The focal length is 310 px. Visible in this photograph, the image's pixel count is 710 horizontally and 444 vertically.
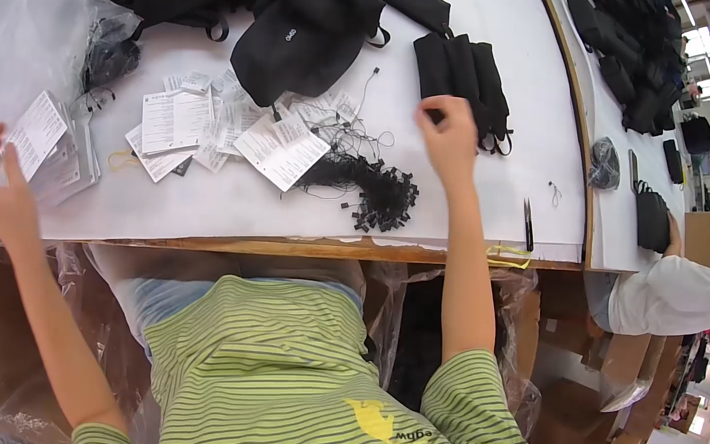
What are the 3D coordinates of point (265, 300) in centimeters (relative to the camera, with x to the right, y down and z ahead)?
(-11.6, 10.2, 38.2)

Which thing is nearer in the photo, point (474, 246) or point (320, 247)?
point (474, 246)

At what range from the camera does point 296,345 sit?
1.051 feet

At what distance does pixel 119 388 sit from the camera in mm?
541

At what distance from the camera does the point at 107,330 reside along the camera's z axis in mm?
518

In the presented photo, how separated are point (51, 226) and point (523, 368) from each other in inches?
48.99

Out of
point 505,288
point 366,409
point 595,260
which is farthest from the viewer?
point 505,288

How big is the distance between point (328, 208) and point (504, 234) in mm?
337

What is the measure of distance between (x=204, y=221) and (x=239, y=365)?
0.624 feet

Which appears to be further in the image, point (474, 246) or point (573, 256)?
point (573, 256)

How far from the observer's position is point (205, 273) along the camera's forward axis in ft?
1.47

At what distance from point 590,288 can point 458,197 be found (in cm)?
93.7

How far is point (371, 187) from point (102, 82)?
42.0 cm

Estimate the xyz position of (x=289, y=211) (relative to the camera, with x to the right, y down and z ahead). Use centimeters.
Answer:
(-8.7, -1.5, 40.6)

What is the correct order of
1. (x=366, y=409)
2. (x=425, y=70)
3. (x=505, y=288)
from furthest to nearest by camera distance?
(x=505, y=288)
(x=425, y=70)
(x=366, y=409)

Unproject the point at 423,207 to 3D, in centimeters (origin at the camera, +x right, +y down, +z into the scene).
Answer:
(10.6, -2.3, 47.0)

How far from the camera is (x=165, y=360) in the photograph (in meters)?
0.31

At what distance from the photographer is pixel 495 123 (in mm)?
522

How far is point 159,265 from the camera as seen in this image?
41.9 centimetres

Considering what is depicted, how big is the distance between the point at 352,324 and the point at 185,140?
1.164ft

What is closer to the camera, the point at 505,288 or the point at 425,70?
the point at 425,70

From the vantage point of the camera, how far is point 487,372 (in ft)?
0.94

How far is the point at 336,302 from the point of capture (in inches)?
17.49
